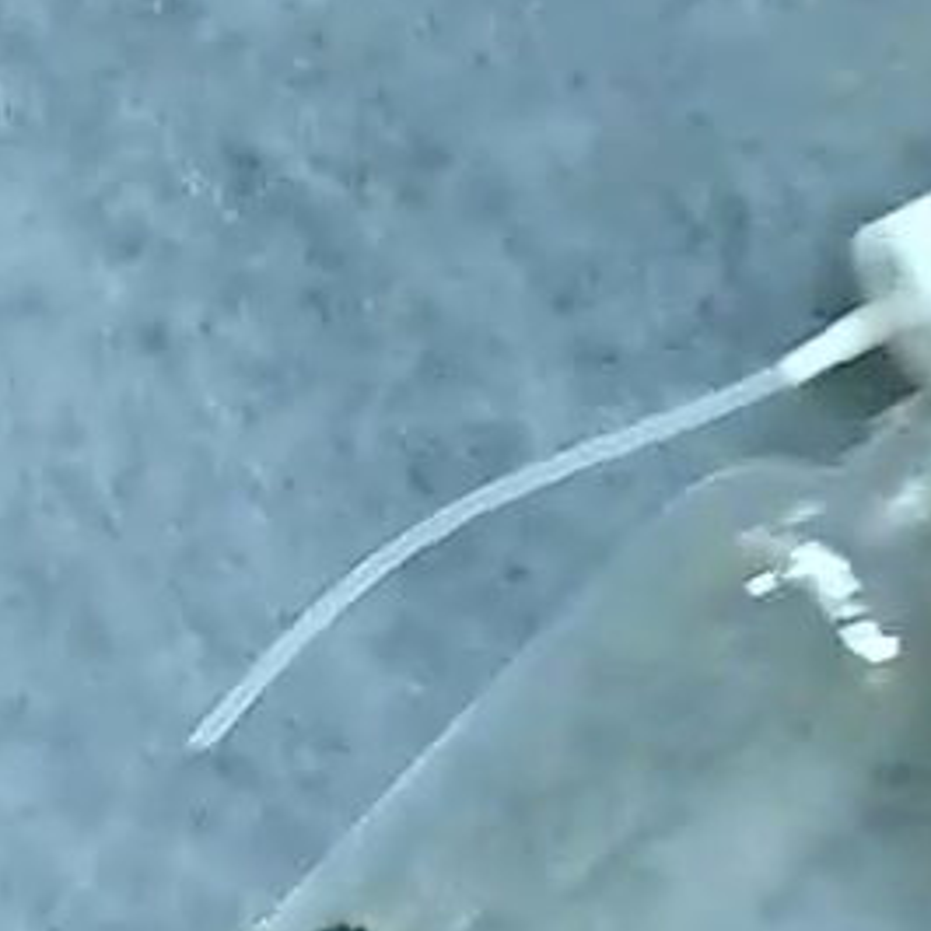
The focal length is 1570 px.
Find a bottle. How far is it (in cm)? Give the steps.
Location: (565, 869)
Opposite edges: (530, 648), (778, 885)
Size in the image = √((778 − 530)² + (885 − 648)²) = 343 px
Actual size ≈ 4.6 cm
Distance from the camera = focal length × actual size / size in the image = 1570 × 4.6 / 343 = 21.1 cm
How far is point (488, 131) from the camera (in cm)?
21.6
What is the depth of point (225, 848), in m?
0.215
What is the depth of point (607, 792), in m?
0.213
